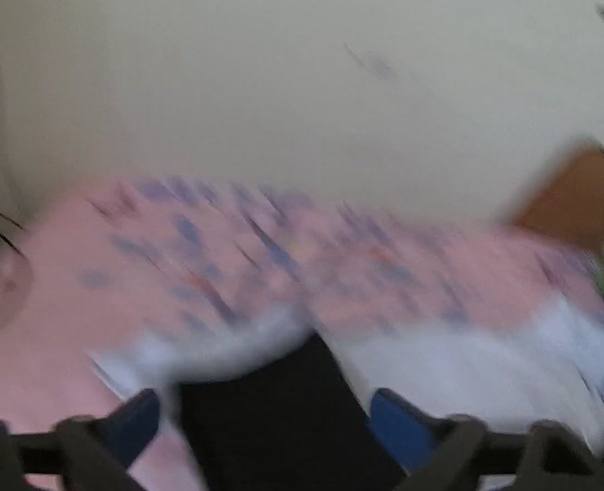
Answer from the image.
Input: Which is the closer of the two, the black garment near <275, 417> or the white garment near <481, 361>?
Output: black garment
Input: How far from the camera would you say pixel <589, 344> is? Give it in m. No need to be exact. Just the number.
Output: 0.34
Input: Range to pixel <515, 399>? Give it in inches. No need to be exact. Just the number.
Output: 11
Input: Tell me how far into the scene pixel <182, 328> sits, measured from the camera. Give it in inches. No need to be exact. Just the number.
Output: 12
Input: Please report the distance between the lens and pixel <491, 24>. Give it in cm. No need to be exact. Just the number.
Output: 43
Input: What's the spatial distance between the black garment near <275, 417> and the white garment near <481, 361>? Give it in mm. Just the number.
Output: 181
